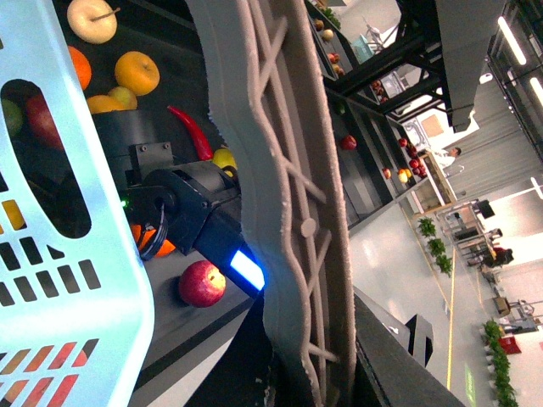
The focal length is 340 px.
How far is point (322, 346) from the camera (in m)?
0.066
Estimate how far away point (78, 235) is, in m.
0.254
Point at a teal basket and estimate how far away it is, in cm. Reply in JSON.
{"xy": [76, 304], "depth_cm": 23.4}
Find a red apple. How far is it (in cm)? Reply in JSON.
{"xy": [202, 284], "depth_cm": 55.3}
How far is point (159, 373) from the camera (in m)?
0.484
